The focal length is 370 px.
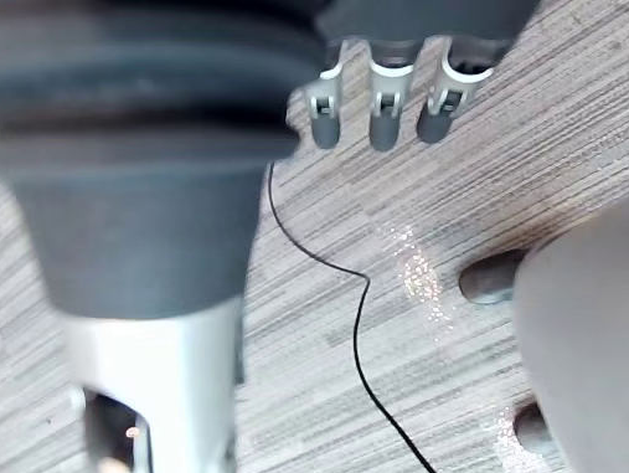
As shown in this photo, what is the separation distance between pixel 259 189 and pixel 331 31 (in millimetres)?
30

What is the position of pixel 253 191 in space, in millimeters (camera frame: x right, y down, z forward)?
(-11, -8, 65)

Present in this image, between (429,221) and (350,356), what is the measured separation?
266mm

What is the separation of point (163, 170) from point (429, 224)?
1.869 feet

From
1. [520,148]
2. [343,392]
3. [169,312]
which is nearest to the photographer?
[169,312]

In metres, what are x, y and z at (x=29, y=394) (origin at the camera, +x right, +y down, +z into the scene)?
(-0.685, 0.379, 0.904)

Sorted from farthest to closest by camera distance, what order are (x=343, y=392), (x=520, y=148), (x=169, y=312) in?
(x=343, y=392)
(x=520, y=148)
(x=169, y=312)

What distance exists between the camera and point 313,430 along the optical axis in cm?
66.1

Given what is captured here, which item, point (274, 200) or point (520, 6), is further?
point (274, 200)

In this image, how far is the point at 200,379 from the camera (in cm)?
7.9

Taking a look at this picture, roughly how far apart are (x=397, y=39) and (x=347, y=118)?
0.583 metres

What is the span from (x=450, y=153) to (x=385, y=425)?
0.457 metres

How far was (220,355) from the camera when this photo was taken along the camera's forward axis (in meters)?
0.083

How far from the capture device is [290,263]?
676 millimetres

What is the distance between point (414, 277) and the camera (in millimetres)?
595

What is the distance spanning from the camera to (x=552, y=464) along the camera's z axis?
53.6 cm

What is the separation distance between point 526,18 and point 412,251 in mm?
537

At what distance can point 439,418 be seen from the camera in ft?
1.930

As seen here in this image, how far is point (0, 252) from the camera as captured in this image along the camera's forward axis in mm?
965

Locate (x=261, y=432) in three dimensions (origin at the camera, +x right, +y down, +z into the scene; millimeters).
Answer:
(-99, 364, 694)

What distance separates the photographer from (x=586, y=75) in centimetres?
50.5

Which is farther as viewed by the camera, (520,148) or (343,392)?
(343,392)

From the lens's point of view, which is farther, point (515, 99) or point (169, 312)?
point (515, 99)
